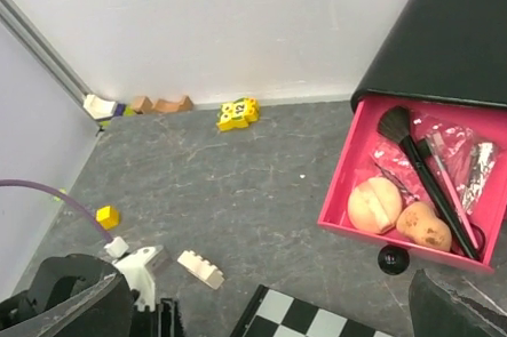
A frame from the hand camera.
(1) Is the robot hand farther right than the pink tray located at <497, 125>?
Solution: nope
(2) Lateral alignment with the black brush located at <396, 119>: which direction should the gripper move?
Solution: right
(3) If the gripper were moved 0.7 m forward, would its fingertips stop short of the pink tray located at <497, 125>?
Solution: nope
